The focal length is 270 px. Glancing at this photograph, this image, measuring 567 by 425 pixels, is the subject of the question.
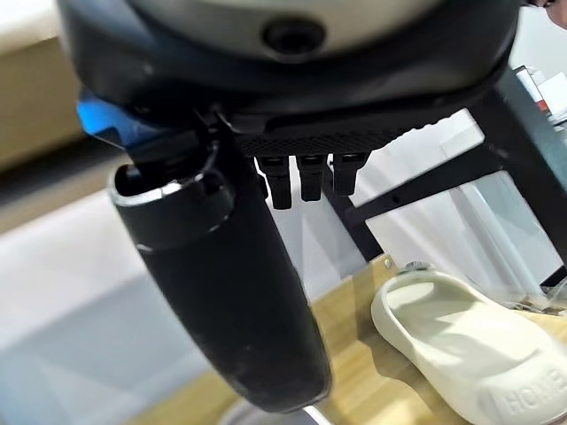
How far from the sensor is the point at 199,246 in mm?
61

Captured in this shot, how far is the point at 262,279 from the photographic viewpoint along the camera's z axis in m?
0.071

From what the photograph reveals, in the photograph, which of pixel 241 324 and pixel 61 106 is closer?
pixel 241 324

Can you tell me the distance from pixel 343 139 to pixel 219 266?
46 millimetres

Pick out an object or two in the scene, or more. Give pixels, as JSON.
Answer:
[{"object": "cream slipper", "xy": [469, 344]}]

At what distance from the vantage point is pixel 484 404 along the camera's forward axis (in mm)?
118

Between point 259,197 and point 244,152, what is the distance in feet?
0.044

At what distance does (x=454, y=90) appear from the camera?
0.182 ft

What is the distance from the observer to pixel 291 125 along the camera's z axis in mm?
62

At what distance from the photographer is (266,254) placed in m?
0.071

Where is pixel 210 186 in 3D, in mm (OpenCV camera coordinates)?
(-16, -7, 57)

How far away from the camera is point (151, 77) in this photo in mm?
48

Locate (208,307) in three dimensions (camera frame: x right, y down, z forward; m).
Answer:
(-0.019, 0.023, 0.069)

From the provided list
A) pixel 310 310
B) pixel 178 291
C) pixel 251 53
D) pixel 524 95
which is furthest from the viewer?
pixel 524 95

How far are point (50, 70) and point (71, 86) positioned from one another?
0.015 metres

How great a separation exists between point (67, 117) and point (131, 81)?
0.171 meters

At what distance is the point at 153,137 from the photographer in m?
0.055

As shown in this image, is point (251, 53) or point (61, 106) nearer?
point (251, 53)
